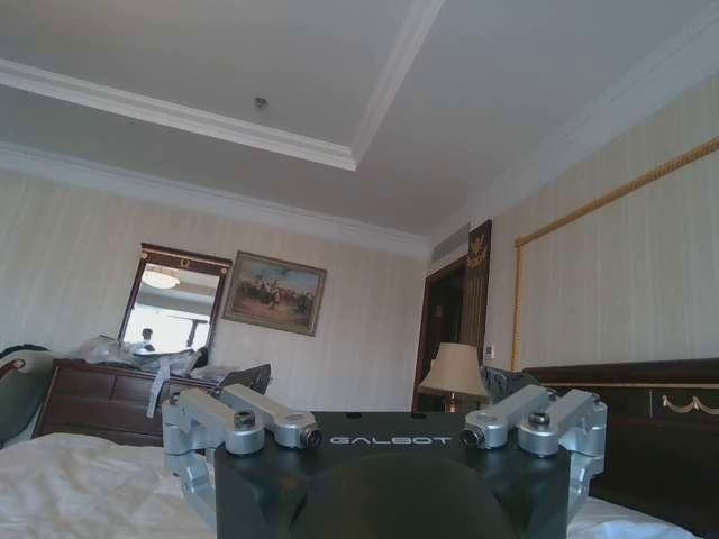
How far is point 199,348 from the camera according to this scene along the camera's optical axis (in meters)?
3.487

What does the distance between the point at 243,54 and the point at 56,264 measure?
2401 millimetres

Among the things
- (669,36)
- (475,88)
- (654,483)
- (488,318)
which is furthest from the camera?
(488,318)

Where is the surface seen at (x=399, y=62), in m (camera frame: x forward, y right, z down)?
(2.242, 0.231, -1.076)

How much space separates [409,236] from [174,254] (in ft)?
7.064

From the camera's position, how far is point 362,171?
3255 millimetres

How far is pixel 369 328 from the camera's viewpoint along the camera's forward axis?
13.142 feet

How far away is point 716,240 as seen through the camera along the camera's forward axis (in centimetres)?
150.3

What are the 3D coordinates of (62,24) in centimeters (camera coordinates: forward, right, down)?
(239.1, -159.9, -136.2)

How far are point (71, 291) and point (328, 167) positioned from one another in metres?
2.298

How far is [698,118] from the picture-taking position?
1.670 m

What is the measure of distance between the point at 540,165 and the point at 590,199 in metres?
0.549

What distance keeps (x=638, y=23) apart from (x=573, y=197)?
2.681ft

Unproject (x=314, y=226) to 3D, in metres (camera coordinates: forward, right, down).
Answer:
(4.118, -0.375, -0.430)

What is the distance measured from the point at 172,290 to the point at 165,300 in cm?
9.8

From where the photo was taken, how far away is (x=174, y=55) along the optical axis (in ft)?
8.216

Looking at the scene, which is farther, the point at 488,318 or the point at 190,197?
the point at 190,197

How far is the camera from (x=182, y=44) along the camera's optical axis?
2.416 metres

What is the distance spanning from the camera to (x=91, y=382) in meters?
2.979

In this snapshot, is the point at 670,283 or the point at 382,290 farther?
the point at 382,290

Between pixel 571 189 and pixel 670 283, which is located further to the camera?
pixel 571 189

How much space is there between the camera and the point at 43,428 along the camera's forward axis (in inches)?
112.36

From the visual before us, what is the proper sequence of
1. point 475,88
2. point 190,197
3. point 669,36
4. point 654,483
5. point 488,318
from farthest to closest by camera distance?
point 190,197 > point 488,318 > point 475,88 > point 669,36 > point 654,483
